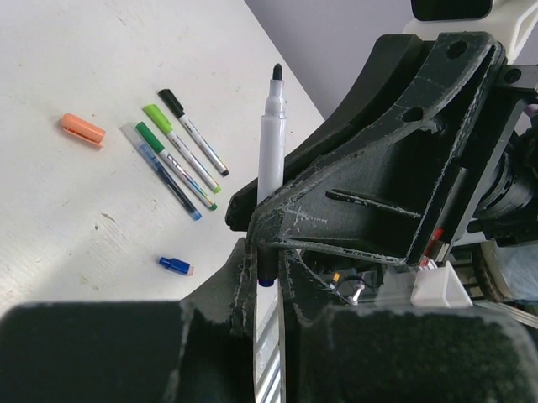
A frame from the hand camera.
**Question:** Pushing the orange cap located at (73, 125) leftward: does that bring it nearer the image centre?
**Answer:** No

**Question:** If the robot shifts sideways to the camera's left, does it go away from or toward the orange cap located at (73, 125)?
**Answer:** Toward

